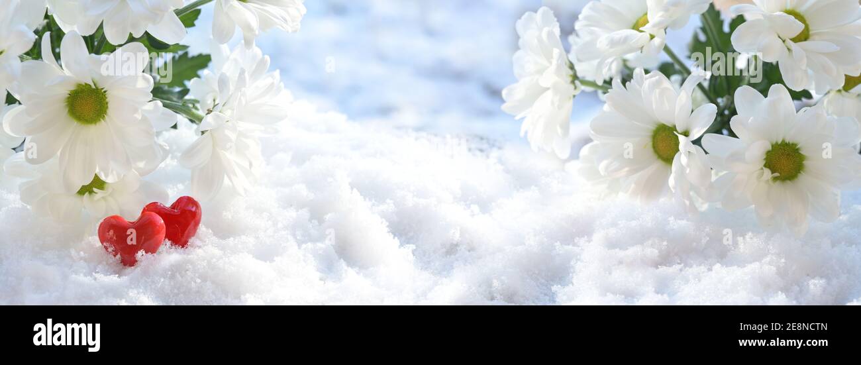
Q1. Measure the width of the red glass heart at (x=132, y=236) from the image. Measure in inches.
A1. Around 0.8 inches

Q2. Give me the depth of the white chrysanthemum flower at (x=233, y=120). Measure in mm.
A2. Around 390 millimeters

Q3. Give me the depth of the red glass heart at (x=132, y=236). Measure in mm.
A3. Around 387 millimeters

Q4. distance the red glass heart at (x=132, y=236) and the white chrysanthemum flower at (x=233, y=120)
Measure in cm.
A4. Around 5.0 centimeters

